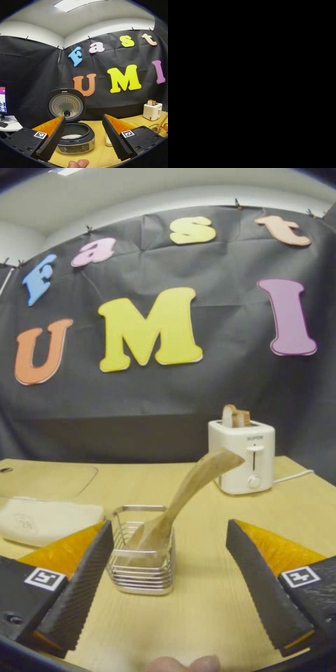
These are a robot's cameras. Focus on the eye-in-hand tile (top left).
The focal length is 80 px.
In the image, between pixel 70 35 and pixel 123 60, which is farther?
pixel 70 35

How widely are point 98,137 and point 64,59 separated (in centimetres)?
120.3

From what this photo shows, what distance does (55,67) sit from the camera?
1.081m

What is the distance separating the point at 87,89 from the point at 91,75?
189 mm

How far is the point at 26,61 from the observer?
2.326 ft

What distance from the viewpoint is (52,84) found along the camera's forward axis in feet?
3.255

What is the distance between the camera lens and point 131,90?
0.604 meters

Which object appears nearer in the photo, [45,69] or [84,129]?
[84,129]

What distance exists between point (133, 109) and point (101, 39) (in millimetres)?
1060

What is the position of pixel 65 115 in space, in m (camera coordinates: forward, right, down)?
(0.376, -0.106, 0.199)

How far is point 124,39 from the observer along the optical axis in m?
0.659

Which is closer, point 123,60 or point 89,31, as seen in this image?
point 123,60

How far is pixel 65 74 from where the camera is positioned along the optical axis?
1029mm

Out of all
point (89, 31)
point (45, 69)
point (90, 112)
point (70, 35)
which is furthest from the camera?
point (70, 35)

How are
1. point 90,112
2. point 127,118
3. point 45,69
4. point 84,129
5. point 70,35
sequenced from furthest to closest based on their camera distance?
point 70,35 → point 45,69 → point 90,112 → point 127,118 → point 84,129

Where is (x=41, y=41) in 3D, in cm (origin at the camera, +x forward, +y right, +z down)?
(122.1, -95.6, -109.2)

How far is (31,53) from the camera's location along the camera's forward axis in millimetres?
763

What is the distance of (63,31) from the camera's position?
1555 millimetres

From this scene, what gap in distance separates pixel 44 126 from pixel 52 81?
99.2 cm

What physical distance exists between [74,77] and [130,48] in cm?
82.0

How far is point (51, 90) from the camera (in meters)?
0.958

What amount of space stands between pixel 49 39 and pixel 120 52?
1673 mm

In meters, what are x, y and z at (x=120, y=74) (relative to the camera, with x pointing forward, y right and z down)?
(0.672, 0.364, -0.108)
